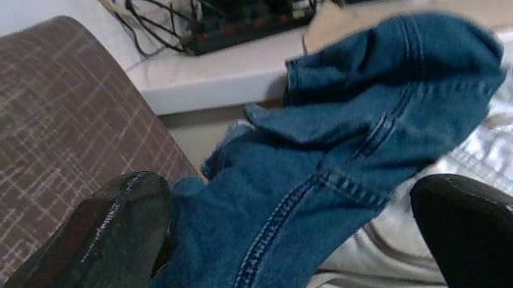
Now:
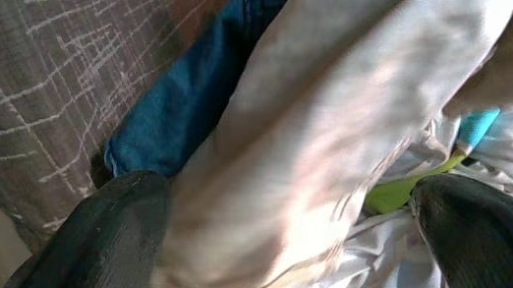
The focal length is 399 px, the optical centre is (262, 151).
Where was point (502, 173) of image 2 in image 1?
hidden
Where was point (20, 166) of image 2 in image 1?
out of view
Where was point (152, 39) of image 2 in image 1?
hidden
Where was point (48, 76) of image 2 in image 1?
out of view
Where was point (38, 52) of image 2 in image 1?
out of view
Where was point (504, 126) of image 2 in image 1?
hidden
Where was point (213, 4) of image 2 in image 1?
[149, 148]
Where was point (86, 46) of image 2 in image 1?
out of view
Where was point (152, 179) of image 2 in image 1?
on the gripper
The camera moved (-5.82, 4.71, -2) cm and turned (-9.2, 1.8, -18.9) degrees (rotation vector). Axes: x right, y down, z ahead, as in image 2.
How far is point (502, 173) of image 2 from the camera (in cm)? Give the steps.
Same point in image 1: hidden, so can't triangulate
Depth: about 23.6 cm
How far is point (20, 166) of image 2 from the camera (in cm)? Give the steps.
Same point in image 1: out of view, so can't triangulate
Depth: about 19.1 cm
